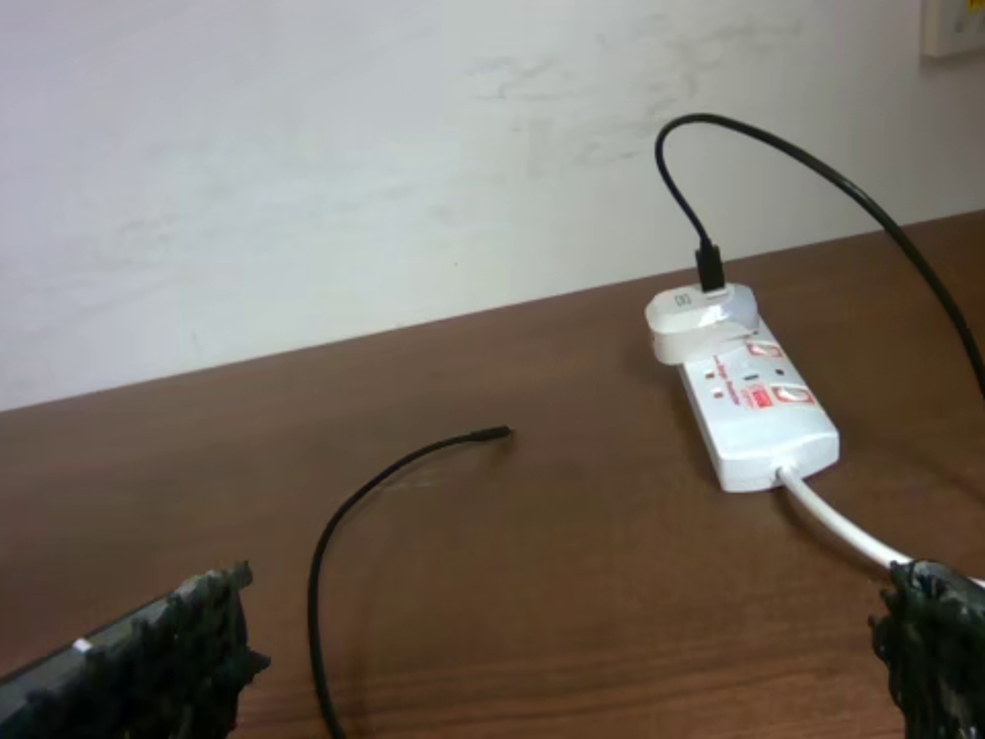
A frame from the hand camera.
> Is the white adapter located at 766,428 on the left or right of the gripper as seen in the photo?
right
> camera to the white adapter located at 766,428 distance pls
0.346 m
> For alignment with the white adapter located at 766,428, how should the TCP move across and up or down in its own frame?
0.102 m right; 0.101 m down
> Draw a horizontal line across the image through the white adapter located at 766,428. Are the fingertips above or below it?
below
